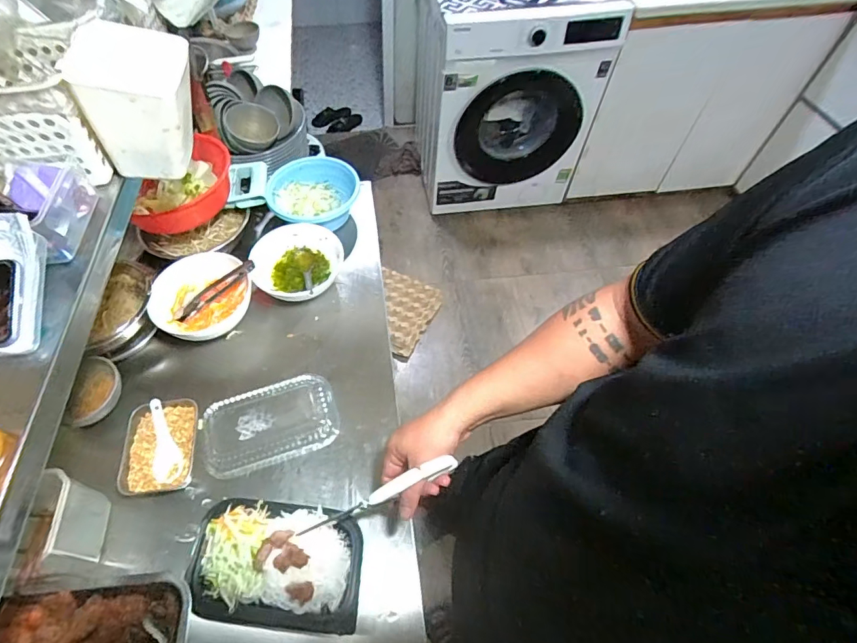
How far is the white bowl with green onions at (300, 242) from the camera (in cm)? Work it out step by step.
Edges: (248, 258), (344, 258)
True size: about 18.6 cm
Size in pixels = 344 - 248 = 96 px
Focal length: about 460 px
Depth = focal length * true size / size in pixels = 460 * 18.6 / 96 = 89.1 cm
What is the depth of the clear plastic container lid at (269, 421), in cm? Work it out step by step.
Edges: (200, 450), (337, 406)
True size: about 22.5 cm
Size in pixels = sqrt((337 - 200)^2 + (450 - 406)^2) = 144 px
Depth = focal length * true size / size in pixels = 460 * 22.5 / 144 = 71.9 cm
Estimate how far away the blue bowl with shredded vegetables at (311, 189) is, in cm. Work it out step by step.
Edges: (265, 193), (358, 193)
True size: about 19.9 cm
Size in pixels = 358 - 265 = 93 px
Depth = focal length * true size / size in pixels = 460 * 19.9 / 93 = 98.4 cm
